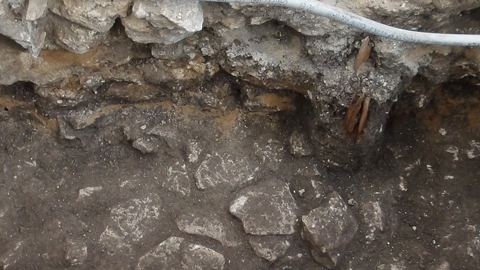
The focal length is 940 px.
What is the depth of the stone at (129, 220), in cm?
213.2
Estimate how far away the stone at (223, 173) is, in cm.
218.3
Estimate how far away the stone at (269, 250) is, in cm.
217.8
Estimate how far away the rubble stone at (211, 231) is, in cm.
219.2
